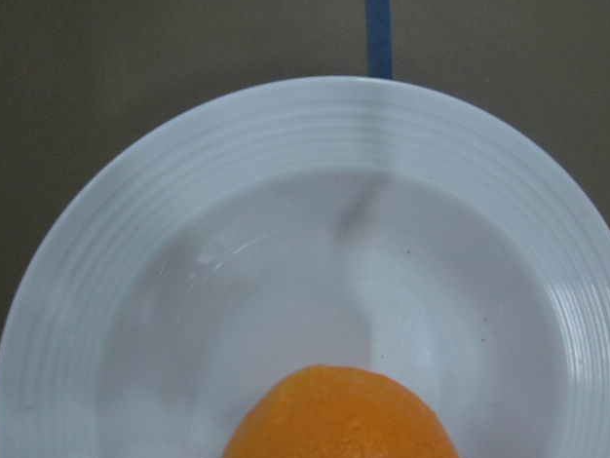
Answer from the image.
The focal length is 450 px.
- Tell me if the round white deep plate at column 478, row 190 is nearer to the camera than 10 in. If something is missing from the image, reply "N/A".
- yes
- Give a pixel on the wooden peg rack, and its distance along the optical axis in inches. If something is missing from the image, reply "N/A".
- N/A
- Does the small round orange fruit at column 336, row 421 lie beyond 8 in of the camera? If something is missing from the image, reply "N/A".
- no
